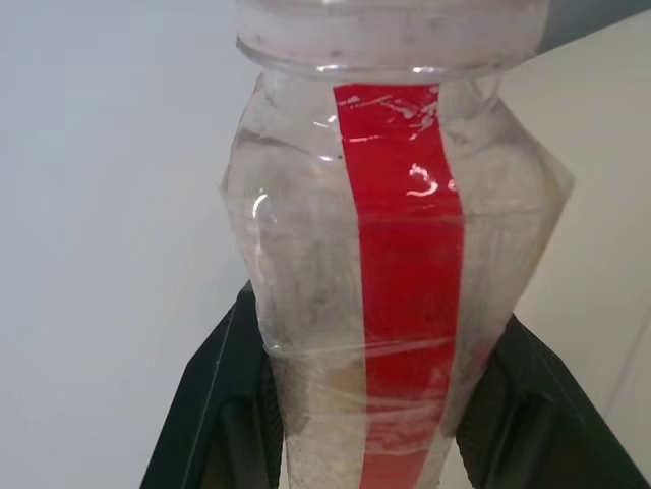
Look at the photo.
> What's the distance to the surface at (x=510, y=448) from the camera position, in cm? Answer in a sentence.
The surface at (x=510, y=448) sits about 6.2 cm away.
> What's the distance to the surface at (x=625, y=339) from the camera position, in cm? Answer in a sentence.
The surface at (x=625, y=339) sits about 24.2 cm away.
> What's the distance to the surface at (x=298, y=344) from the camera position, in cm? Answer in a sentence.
The surface at (x=298, y=344) sits about 6.4 cm away.
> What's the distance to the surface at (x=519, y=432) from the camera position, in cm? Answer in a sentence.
The surface at (x=519, y=432) sits about 6.2 cm away.
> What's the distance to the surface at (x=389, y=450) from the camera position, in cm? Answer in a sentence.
The surface at (x=389, y=450) sits about 7.3 cm away.
